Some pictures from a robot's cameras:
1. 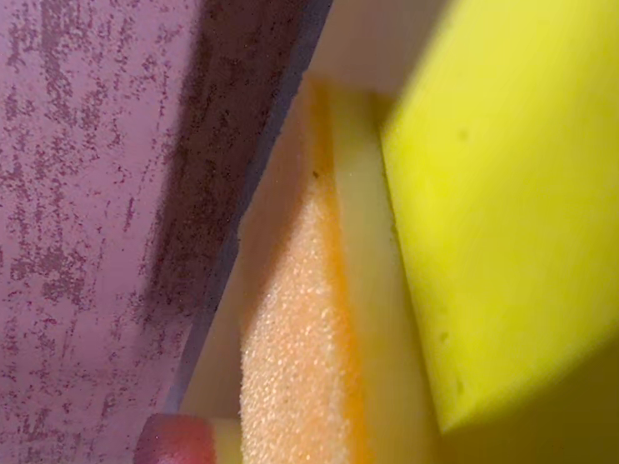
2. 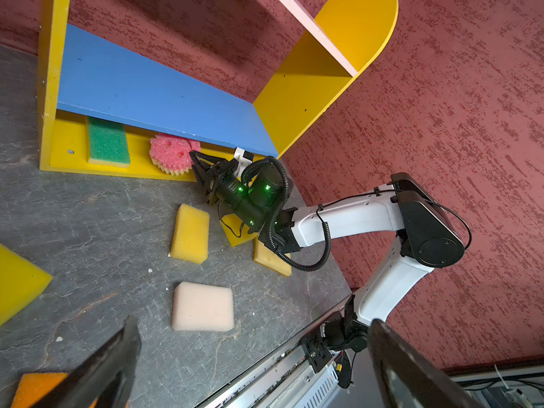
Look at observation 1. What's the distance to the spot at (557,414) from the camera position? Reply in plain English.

Roughly 83 mm.

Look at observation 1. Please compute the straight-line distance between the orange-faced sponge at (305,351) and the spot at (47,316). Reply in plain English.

~465 mm

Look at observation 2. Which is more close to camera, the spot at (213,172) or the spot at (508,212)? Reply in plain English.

It's the spot at (213,172).

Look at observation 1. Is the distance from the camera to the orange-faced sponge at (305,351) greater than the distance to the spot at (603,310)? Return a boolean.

true

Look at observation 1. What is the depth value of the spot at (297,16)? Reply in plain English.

It's 344 mm away.

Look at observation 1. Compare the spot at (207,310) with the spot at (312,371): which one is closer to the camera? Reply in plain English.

The spot at (312,371), it seems.

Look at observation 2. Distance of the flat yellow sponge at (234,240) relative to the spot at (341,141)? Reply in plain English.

Close to 585 mm.

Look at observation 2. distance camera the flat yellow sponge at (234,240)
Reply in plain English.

Looks like 564 mm.

